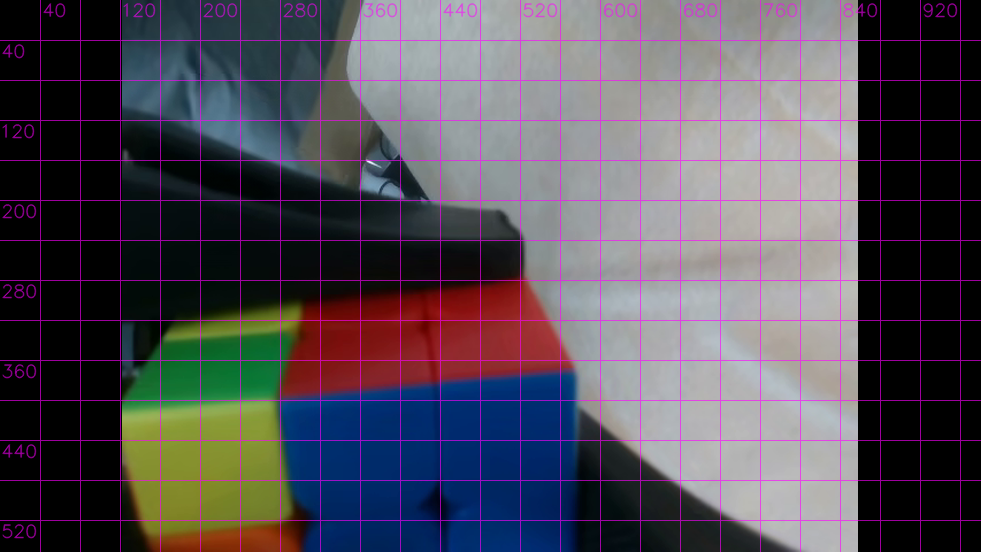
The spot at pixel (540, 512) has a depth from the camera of 97 mm.
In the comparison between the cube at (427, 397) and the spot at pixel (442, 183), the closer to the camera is the cube at (427, 397).
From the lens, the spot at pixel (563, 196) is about 332 mm away.
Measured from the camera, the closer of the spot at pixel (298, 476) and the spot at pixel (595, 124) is the spot at pixel (298, 476).
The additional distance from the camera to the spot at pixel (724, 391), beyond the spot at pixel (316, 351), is 216 mm.
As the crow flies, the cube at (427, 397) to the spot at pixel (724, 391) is 250 mm.
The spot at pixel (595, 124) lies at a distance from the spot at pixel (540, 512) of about 244 mm.
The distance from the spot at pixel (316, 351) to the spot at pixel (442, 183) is 284 mm.
